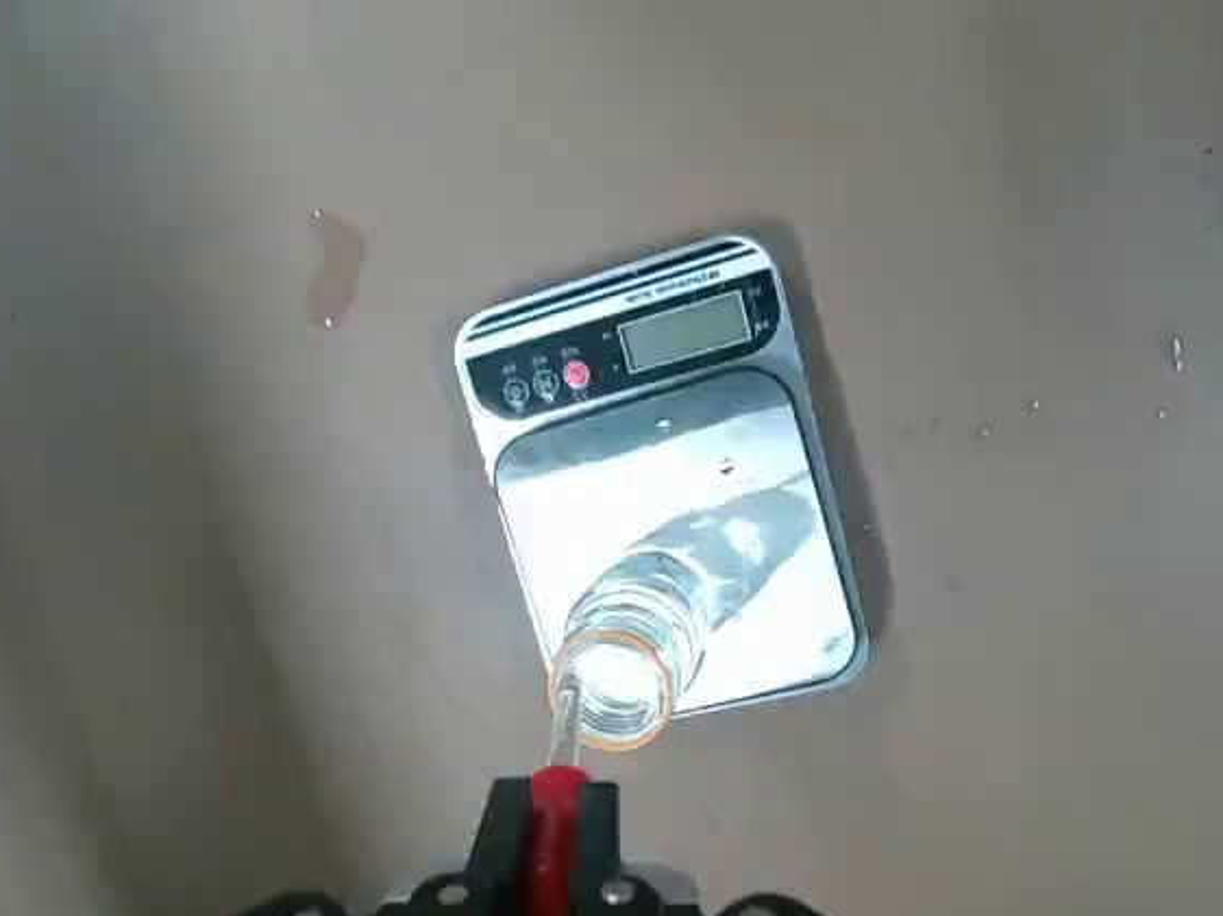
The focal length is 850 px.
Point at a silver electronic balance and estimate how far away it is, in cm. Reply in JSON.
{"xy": [658, 333], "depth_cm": 36.3}
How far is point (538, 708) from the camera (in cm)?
43.1
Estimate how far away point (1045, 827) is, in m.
0.40
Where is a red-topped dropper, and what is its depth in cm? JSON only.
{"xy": [553, 827], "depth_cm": 13.9}
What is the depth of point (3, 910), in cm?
52.8
